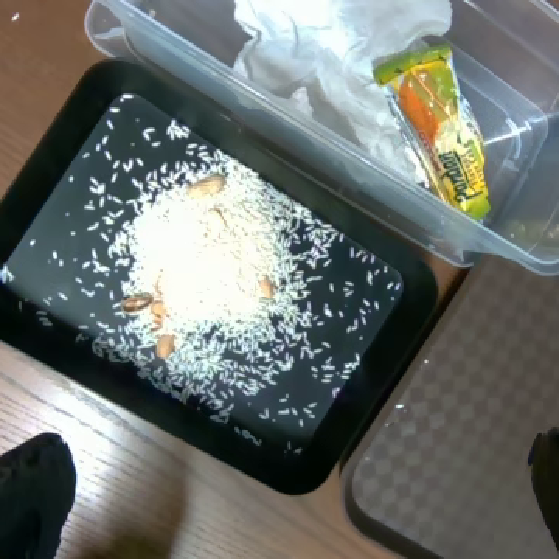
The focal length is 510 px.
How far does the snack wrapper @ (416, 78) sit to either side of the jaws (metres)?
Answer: right 0.078 m
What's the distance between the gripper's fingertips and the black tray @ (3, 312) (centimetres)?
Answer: 30.8 cm
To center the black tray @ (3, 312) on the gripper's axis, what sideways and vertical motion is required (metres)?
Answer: left 0.196 m and down 0.094 m
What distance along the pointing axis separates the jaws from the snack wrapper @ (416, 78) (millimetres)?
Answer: 283 mm
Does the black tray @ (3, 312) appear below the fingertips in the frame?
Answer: no
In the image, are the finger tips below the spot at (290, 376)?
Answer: yes
